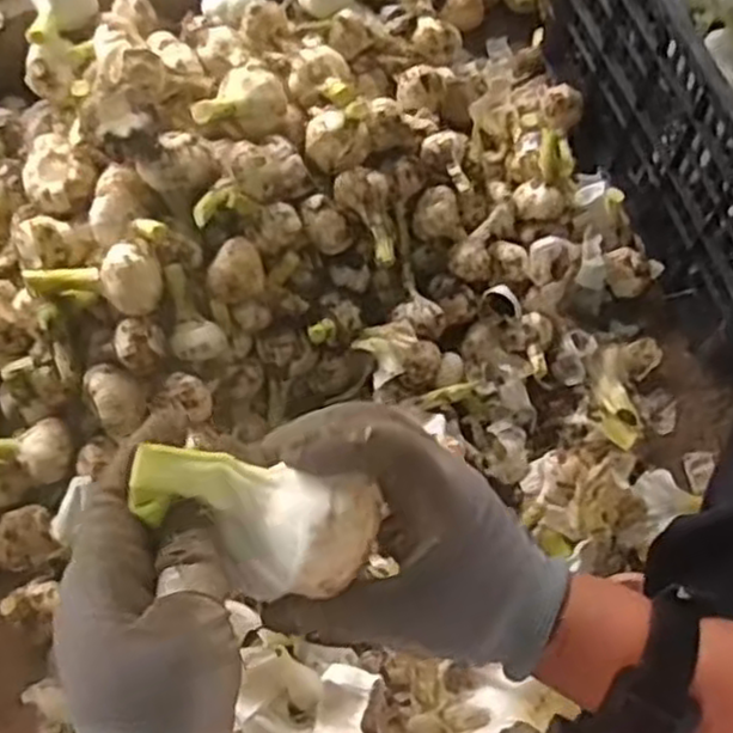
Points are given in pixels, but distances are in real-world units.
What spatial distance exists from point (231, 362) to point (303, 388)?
0.257 ft

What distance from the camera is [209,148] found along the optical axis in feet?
2.556

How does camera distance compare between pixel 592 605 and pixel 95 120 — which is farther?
pixel 95 120

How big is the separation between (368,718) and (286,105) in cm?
54.1

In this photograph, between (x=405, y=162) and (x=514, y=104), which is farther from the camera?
(x=514, y=104)

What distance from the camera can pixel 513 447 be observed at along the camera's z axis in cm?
78.4

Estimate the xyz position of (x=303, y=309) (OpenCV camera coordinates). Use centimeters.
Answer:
(-5.5, -4.7, 77.0)

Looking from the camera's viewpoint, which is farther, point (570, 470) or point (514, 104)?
point (514, 104)

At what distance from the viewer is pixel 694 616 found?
13.86 inches

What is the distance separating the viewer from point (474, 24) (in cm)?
98.0

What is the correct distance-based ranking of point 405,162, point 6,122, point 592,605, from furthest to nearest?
1. point 6,122
2. point 405,162
3. point 592,605

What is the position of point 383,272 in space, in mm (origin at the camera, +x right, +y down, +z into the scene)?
(18, -86, 820)

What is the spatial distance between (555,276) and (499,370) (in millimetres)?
105

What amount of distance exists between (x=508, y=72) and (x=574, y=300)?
0.307 metres

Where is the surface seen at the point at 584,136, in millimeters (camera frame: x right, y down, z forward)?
(243, -247, 952)

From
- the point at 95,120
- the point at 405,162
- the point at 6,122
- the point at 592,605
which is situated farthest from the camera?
the point at 6,122

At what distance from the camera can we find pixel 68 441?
0.784 meters

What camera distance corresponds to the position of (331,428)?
0.323 meters

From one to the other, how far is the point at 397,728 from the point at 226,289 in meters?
0.401

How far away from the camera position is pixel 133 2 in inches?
35.28

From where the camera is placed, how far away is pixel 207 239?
797 mm

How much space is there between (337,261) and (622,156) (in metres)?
0.324

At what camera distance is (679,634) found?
13.64 inches
